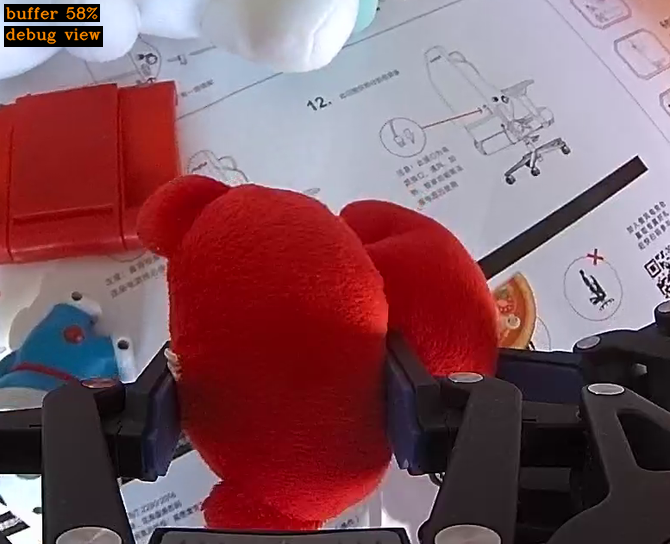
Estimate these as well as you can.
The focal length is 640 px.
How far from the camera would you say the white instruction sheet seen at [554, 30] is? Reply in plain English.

The depth of the white instruction sheet seen at [554, 30] is 320 millimeters.

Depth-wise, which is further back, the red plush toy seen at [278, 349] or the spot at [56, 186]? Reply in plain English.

When the red plush toy seen at [278, 349] and the spot at [56, 186] are compared by camera distance, the farther is the spot at [56, 186].

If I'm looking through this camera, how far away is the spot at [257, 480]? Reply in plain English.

The spot at [257, 480] has a depth from the camera of 126 millimeters.

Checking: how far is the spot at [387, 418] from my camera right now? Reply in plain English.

The distance between the lens and the spot at [387, 418] is 125 millimeters.

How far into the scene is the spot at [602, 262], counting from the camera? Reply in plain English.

The z-distance from the camera to the spot at [602, 262] is 273 millimeters.

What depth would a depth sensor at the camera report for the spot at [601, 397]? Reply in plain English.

Looking through the camera, the spot at [601, 397] is about 97 millimeters away.

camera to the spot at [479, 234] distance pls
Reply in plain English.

The z-distance from the camera to the spot at [479, 234] is 271 millimeters.

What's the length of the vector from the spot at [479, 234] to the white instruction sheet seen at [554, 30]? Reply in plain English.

The distance from the spot at [479, 234] to the white instruction sheet seen at [554, 30] is 137 millimeters.

